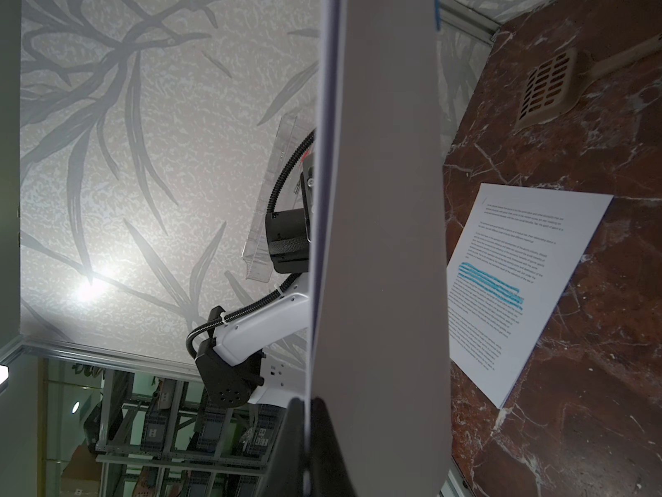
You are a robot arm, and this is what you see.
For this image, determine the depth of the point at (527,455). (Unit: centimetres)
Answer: The estimated depth of the point at (527,455) from the camera is 38.3 centimetres.
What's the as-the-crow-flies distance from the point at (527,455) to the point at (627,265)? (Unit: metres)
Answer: Taking depth into account, the point at (527,455) and the point at (627,265) are 0.246 metres apart.
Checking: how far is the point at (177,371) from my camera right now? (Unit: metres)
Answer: In this image, the depth of the point at (177,371) is roughly 0.794 metres.
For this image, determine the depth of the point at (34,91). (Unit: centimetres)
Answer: The z-distance from the camera to the point at (34,91) is 53.8 centimetres.
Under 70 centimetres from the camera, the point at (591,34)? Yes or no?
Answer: Yes
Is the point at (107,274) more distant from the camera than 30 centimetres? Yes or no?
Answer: Yes
